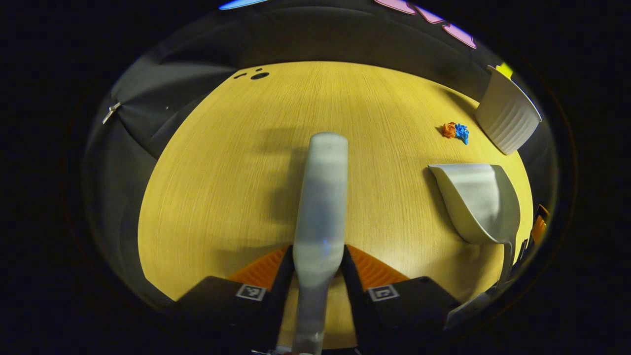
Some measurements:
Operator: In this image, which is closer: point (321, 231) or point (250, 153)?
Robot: point (321, 231)
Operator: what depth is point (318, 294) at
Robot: approx. 9.6 centimeters
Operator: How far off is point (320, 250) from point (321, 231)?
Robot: approx. 1.7 centimeters
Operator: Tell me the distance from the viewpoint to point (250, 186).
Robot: approx. 18.2 centimeters
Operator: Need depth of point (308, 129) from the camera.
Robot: approx. 21.9 centimeters
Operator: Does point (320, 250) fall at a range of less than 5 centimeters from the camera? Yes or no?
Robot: no
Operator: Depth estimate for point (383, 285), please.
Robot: approx. 7.3 centimeters
